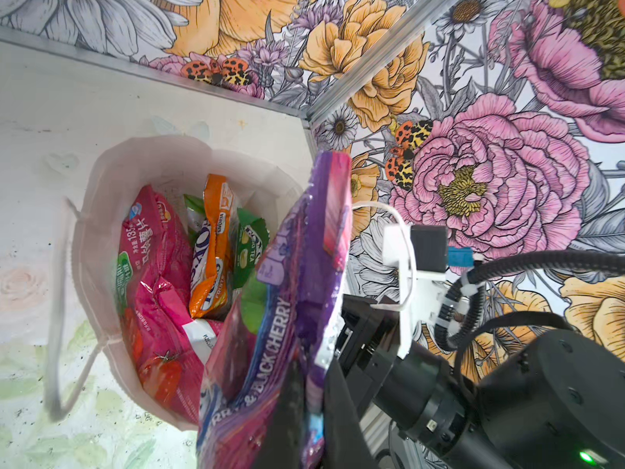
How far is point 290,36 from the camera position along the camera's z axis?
1.764 feet

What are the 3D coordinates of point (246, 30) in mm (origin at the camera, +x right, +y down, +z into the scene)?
(-127, -369, 497)

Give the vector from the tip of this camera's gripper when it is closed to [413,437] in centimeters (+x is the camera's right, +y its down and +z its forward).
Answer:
(7.3, 8.9, 9.9)

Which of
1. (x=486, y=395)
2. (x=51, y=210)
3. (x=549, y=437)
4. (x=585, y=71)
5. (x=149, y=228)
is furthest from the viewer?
(x=585, y=71)

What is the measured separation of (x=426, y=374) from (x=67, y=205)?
46.8 centimetres

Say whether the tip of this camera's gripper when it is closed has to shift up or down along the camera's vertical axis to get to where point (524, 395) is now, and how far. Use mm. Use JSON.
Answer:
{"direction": "down", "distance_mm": 30}

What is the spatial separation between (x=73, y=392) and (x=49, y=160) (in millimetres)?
283

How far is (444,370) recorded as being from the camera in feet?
0.648

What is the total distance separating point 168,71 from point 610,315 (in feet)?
2.959

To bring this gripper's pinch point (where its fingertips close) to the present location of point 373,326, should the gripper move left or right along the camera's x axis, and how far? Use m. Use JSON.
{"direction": "right", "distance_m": 0.047}

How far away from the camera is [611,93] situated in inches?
15.55

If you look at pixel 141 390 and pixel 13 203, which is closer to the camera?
pixel 141 390

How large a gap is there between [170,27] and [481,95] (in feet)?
1.950

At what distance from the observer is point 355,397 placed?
7.19 inches

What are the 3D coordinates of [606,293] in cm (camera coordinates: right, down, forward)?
(48.1, 8.9, 42.9)

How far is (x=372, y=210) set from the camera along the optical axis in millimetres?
721

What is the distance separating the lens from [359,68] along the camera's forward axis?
67.1 cm

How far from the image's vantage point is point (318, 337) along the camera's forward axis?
8.0 cm

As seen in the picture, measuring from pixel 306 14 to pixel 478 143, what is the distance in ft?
1.375

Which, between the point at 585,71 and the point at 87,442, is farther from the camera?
the point at 585,71

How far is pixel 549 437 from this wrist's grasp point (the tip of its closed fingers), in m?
0.125

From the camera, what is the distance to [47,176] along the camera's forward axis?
1.160 ft

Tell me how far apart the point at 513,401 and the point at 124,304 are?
273 mm

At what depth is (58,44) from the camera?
41.3 centimetres

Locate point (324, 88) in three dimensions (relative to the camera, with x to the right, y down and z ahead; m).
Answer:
(0.033, -0.384, 0.729)

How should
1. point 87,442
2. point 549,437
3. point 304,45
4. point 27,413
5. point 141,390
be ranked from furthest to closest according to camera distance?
point 304,45
point 87,442
point 27,413
point 141,390
point 549,437

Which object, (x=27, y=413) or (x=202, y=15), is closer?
(x=27, y=413)
